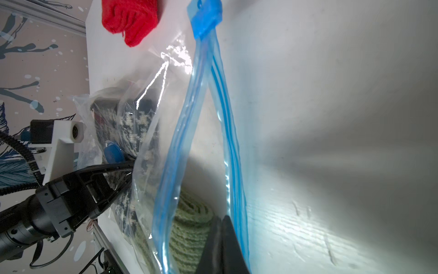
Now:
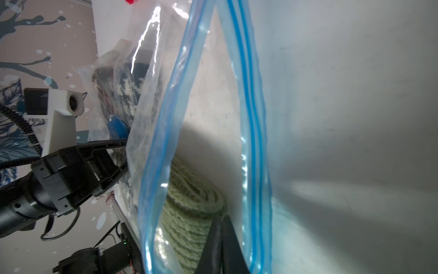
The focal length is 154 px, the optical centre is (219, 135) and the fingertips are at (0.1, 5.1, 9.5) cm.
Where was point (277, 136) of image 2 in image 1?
[249, 161]
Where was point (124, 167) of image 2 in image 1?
[120, 189]
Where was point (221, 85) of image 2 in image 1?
[209, 122]
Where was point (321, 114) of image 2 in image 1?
[275, 147]
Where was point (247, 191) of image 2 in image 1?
[230, 204]
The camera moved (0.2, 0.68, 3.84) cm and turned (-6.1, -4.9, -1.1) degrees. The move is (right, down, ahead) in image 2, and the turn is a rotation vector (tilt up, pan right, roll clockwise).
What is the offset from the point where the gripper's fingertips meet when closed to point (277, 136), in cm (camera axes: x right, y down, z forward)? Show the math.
In image 1: (249, 161)
Lens distortion: small
With the camera's turn undone = (249, 161) rotated by (6.1, 4.9, 1.1) degrees = (262, 145)
Parallax in x = 262 - 277 = -15 px
Pixels from centre = 262 - 219 = 43 px
Depth = (focal length · move right - pixels from centre · move ahead) / parallax = (154 · 0.2 - 43 · 3.84) / (-15) = (30.8 - 165.12) / (-15) = -134.32 / (-15) = 9.0 cm
Right of the camera = (x - centre x) · depth / focal length = (277 - 219) · 9.0 / 154 = 3.4 cm
Down from the camera = (y - centre y) · depth / focal length = (136 - 135) · 9.0 / 154 = 0.1 cm
From the fingertips = (right, down, depth) - fingertips = (3.4, 0.1, 9.0) - (0.1, 5.1, 9.5) = (3.3, -5.0, -0.5) cm
Between the fingers? no
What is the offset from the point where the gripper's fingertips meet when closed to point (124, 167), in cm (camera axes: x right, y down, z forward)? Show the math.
In image 1: (120, 189)
Lens distortion: small
With the camera's turn undone = (120, 189) rotated by (6.1, 4.9, 1.1) degrees = (139, 167)
Parallax in x = 139 - 124 = 15 px
Pixels from centre = 139 - 219 = -80 px
Depth = (focal length · move right - pixels from centre · move ahead) / parallax = (154 · 0.2 - (-80) · 3.84) / 15 = (30.8 - (-307.2)) / 15 = 338 / 15 = 22.5 cm
Right of the camera ≈ -13.9 cm
Down from the camera ≈ 4.3 cm
From the fingertips = (right, down, depth) - fingertips = (-13.9, 4.3, 22.5) - (0.1, 5.1, 9.5) = (-14.0, -0.8, 13.0) cm
Between the fingers? no
